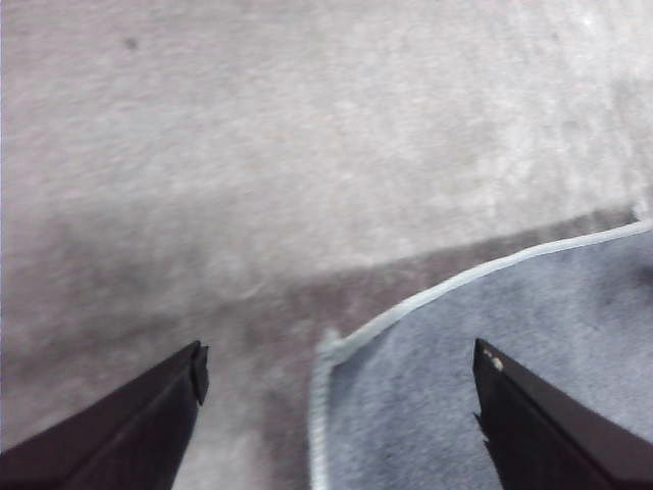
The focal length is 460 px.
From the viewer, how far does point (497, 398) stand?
107 millimetres

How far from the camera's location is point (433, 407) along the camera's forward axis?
17.7 cm

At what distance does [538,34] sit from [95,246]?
9.76 inches

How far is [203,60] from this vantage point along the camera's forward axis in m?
0.15

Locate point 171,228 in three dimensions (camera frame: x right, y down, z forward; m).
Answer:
(-0.051, -0.005, 0.140)

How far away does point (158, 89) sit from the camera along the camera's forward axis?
14.6cm

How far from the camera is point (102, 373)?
12.5 centimetres

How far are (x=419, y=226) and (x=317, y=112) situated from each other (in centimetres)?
6.1

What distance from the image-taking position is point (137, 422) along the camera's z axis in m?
0.09

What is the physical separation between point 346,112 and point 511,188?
94 millimetres

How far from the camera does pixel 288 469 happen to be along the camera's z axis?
0.478 feet

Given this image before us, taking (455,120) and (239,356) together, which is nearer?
(239,356)

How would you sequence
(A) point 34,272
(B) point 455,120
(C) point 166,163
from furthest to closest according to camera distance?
1. (B) point 455,120
2. (C) point 166,163
3. (A) point 34,272

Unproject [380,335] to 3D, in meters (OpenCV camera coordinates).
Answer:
(0.015, 0.034, 0.171)

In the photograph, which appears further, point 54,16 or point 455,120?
point 455,120

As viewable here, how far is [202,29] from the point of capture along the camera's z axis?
157 mm

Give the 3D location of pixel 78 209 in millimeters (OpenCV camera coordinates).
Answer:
(-72, -10, 129)

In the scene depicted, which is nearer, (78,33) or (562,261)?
(78,33)

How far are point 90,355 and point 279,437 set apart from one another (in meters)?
0.06

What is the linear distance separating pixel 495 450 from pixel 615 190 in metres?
0.22

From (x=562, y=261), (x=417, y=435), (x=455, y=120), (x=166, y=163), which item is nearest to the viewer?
(x=166, y=163)

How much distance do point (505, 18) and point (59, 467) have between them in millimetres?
265

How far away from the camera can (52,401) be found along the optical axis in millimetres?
118
